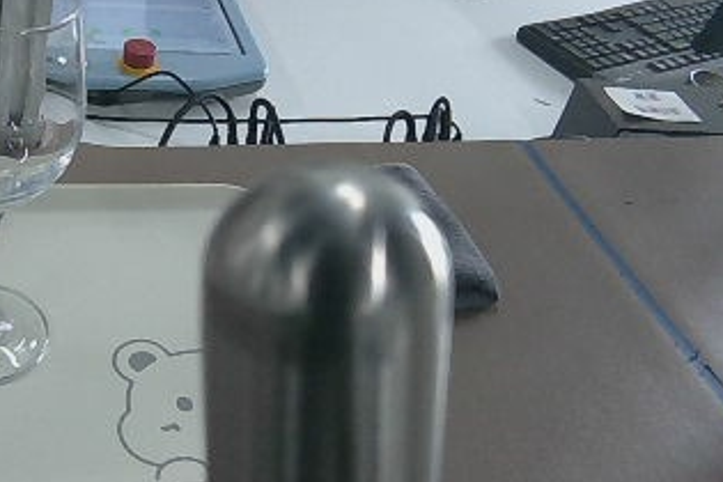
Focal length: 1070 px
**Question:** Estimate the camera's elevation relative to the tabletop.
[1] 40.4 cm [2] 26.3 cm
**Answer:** 1

